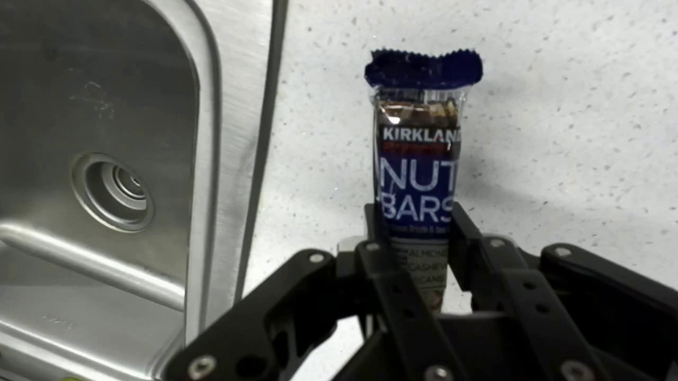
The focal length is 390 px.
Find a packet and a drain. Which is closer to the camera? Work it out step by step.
Packet: at (420, 82), depth ≈ 14.7 cm
Drain: at (112, 191), depth ≈ 48.8 cm
Compare the depths: 14.7 < 48.8
Answer: packet
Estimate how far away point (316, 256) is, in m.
0.121
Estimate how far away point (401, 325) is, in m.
0.085
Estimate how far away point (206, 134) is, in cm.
23.9
